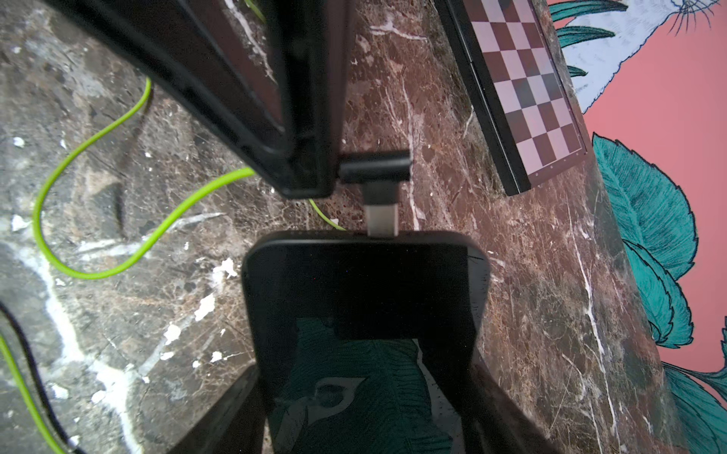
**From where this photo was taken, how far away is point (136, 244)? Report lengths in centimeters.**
Looks like 14.5cm.

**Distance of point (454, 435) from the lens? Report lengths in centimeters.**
I'd estimate 8.4cm.

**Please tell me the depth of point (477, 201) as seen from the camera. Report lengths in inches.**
Roughly 10.6in.

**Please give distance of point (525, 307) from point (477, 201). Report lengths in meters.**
My estimate is 0.120m.

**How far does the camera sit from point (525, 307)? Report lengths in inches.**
Depth: 10.9in.

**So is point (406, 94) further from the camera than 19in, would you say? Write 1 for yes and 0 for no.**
0

